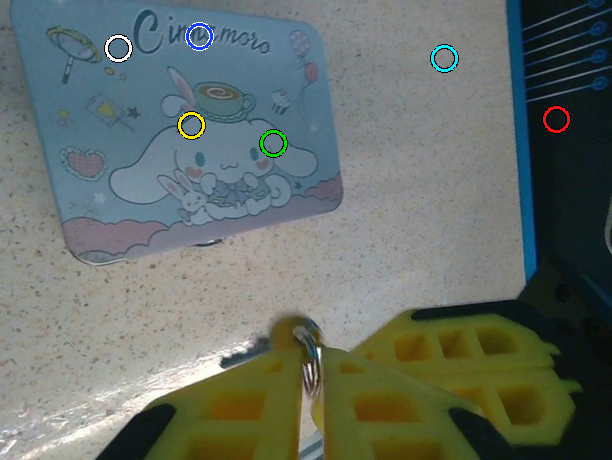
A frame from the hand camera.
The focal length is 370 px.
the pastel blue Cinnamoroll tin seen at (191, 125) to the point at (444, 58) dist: 380 millimetres.
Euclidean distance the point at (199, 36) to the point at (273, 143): 72 millimetres.
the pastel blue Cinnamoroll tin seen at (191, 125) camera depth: 205 millimetres.
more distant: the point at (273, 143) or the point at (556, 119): The point at (556, 119).
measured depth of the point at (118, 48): 183 millimetres.
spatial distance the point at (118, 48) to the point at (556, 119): 623 millimetres.
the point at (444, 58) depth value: 460 millimetres.
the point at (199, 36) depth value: 206 millimetres.
